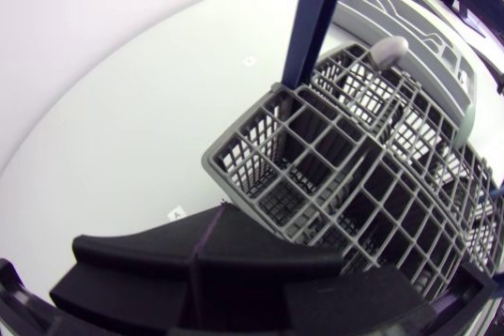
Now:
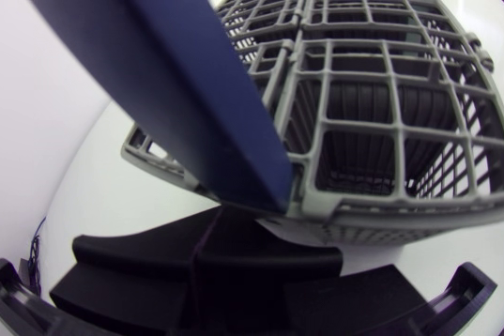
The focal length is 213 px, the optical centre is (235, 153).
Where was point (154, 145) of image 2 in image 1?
[135, 212]
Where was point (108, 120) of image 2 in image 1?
[70, 113]
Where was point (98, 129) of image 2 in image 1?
[56, 117]
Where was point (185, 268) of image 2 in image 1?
on the gripper
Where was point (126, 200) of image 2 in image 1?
hidden
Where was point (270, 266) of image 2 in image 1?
on the gripper
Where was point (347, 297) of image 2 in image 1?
on the gripper
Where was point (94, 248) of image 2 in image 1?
on the gripper
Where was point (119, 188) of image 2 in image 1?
hidden
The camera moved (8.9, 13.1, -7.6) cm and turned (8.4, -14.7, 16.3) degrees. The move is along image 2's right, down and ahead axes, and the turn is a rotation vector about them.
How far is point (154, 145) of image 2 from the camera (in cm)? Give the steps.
In image 1: (135, 212)
Lens distortion: too large to triangulate
Depth ≈ 29.5 cm
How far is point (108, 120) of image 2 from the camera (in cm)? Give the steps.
In image 1: (70, 113)
Lens distortion: too large to triangulate
Depth ≈ 44.8 cm
